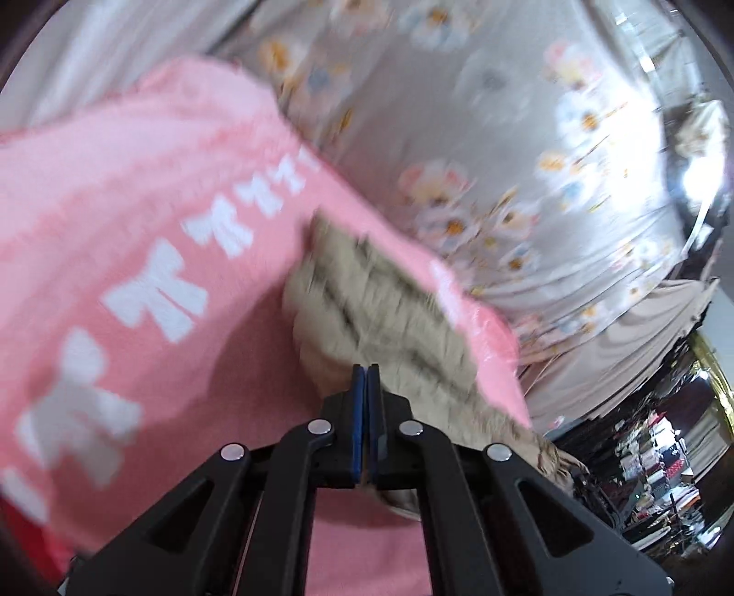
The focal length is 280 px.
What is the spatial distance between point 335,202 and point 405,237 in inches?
13.64

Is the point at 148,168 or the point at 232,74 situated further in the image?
the point at 232,74

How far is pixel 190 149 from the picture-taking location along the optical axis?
0.372 m

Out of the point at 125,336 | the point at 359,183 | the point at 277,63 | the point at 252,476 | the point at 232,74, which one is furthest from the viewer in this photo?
the point at 359,183

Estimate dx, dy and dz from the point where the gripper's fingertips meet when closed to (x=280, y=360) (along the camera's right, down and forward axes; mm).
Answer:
(-91, 32, 155)

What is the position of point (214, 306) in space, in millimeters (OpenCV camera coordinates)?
(-155, 9, 257)

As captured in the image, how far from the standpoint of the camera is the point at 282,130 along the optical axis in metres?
0.644

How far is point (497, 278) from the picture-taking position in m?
1.040

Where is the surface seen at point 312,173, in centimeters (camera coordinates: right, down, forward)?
(-14.3, -32.8, 68.1)

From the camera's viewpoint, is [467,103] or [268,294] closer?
[268,294]

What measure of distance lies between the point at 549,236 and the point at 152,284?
1127 millimetres

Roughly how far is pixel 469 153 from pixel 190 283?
0.746 m

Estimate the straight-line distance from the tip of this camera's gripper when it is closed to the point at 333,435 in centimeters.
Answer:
5.8

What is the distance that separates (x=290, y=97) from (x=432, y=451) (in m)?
0.864

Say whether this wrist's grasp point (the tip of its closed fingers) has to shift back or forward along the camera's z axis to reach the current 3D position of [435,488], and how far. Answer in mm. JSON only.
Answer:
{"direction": "back", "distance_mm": 79}

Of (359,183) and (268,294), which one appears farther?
(359,183)

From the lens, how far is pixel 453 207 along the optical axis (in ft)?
2.703

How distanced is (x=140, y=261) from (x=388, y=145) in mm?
688

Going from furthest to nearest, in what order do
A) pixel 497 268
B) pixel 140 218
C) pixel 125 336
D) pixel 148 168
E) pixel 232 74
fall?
pixel 497 268 > pixel 232 74 > pixel 148 168 > pixel 140 218 > pixel 125 336

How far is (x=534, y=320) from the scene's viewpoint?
113.1cm

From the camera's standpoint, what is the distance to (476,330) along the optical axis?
103.8 centimetres

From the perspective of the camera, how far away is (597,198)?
2.386ft

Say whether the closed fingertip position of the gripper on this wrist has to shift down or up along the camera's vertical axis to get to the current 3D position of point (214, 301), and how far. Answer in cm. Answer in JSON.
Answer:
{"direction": "up", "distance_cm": 3.1}

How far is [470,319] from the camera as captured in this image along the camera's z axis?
1054 millimetres

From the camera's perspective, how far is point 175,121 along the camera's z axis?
354 mm

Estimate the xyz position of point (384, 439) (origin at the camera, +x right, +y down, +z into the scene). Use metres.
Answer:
(0.005, 0.042, 0.075)

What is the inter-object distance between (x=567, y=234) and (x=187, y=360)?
116.2 centimetres
